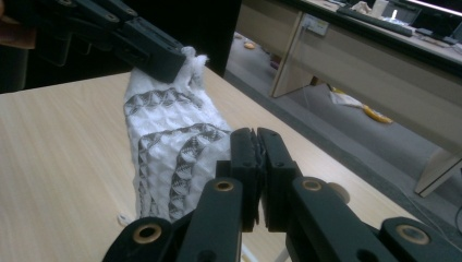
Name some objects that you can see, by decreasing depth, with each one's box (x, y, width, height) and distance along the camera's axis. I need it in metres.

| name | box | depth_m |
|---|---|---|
| yellow object | [363, 105, 30, 18] | 2.092 |
| black keyboard | [337, 7, 76, 30] | 1.286 |
| wooden desk | [252, 0, 210, 196] | 1.283 |
| wooden desk | [0, 70, 412, 192] | 0.368 |

